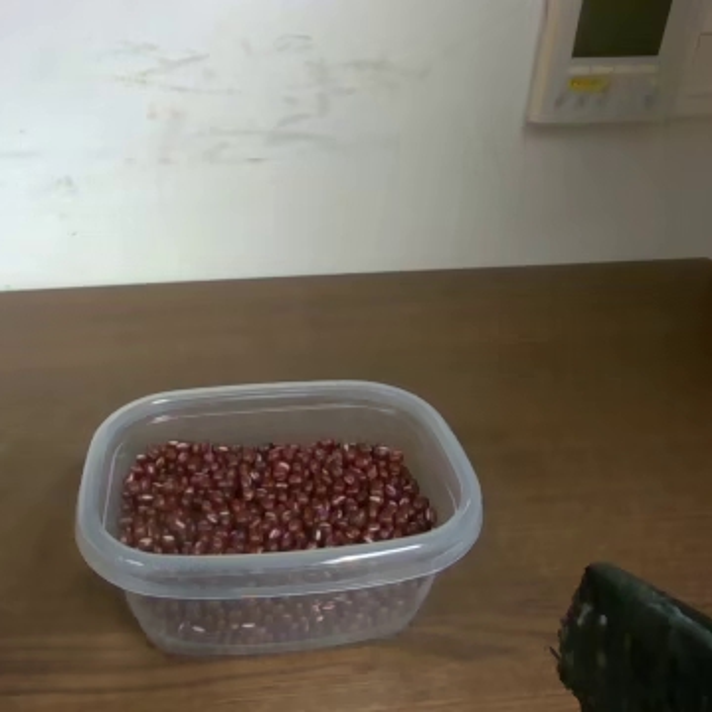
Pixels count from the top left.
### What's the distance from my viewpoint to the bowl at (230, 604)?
Somewhere near 24.2 cm.

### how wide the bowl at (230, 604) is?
Something like 15.6 cm.

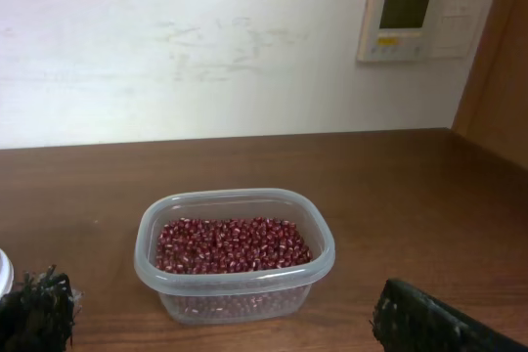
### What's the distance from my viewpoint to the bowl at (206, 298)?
Somewhere near 24.2 cm.

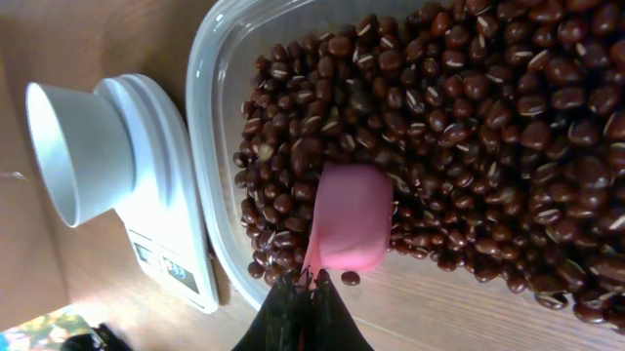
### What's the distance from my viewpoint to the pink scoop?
Somewhere near 10.0 cm.

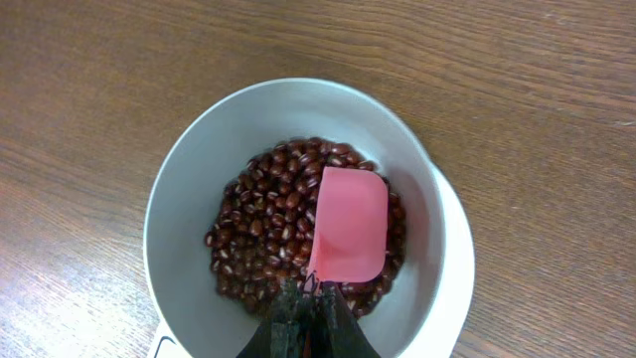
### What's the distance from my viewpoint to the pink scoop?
Somewhere near 10.9 cm.

